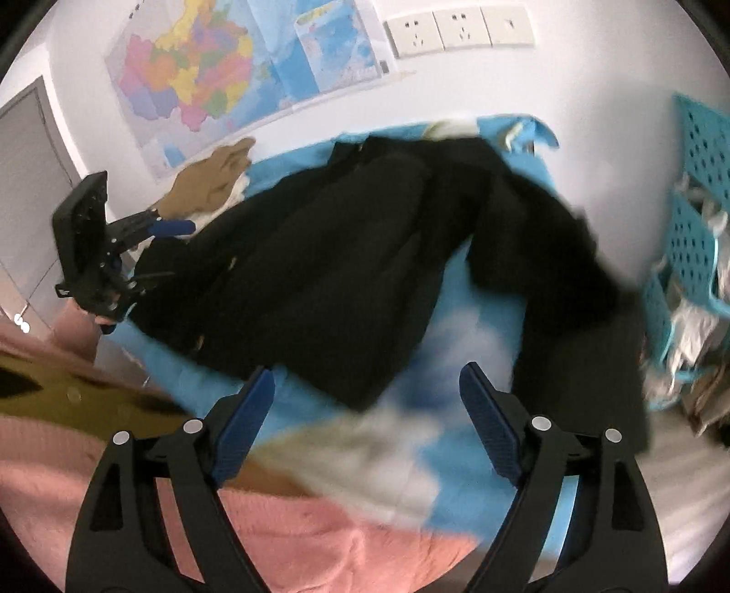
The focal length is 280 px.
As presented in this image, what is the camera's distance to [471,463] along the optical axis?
0.121m

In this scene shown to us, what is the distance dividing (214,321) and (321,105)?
0.480m

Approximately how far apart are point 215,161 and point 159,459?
1.985ft

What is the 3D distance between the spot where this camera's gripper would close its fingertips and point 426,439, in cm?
5.6

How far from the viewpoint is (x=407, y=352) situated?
0.179 meters

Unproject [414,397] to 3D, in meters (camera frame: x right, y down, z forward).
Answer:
(0.030, 0.061, 0.163)

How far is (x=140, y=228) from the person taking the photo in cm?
24.2

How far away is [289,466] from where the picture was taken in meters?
0.150

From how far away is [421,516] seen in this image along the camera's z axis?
0.355 ft

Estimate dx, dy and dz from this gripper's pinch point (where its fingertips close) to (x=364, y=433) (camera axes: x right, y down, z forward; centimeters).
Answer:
(-0.1, 4.5, 2.5)

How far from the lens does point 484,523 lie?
3.73 inches

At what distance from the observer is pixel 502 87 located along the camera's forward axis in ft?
1.078

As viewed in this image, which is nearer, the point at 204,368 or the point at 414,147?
the point at 204,368

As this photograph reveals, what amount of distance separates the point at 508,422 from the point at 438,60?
0.514 meters

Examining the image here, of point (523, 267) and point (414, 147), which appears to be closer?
point (523, 267)

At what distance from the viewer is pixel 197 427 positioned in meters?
0.066

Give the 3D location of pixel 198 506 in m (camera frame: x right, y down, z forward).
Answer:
(-0.036, 0.046, 0.040)

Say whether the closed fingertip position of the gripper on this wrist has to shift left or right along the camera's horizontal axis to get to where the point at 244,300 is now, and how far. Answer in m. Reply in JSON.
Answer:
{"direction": "left", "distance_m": 0.105}

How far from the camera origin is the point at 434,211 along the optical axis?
24.8cm

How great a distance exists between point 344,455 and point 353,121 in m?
0.556

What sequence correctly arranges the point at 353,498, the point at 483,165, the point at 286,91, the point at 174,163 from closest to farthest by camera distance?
the point at 353,498, the point at 483,165, the point at 286,91, the point at 174,163

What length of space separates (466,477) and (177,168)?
101.4 centimetres

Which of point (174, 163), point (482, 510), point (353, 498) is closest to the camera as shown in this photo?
point (482, 510)

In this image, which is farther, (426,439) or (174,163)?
(174,163)

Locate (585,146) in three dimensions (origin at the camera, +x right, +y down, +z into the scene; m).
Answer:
(0.391, -0.267, 0.330)

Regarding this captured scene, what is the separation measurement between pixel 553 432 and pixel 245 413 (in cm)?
9.7

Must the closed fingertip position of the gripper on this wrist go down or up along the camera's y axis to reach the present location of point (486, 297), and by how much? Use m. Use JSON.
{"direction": "up", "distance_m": 0.036}
